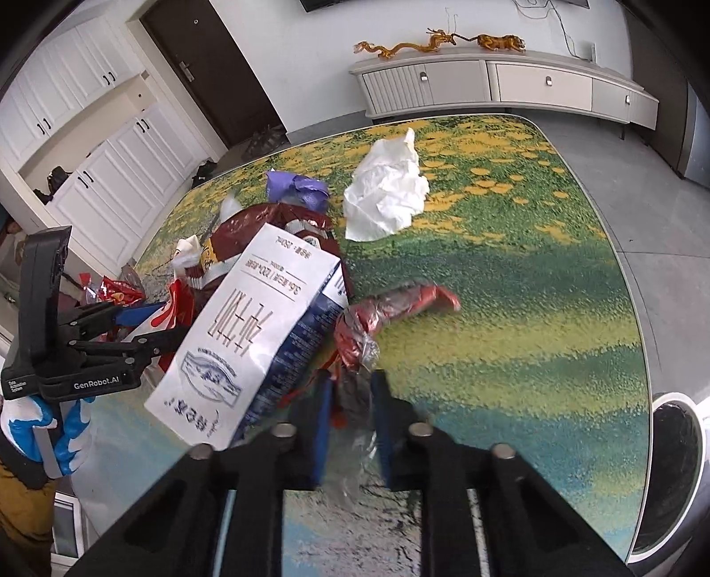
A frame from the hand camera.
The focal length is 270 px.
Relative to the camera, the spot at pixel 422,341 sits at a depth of 5.3 inches.
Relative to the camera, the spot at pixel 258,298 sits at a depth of 5.3 inches.
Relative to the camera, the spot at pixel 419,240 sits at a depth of 6.6 inches.
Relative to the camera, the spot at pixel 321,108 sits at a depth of 52.0 inches.
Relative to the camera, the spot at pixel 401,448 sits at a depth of 2.9 inches.
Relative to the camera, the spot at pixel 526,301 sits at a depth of 4.8 inches.
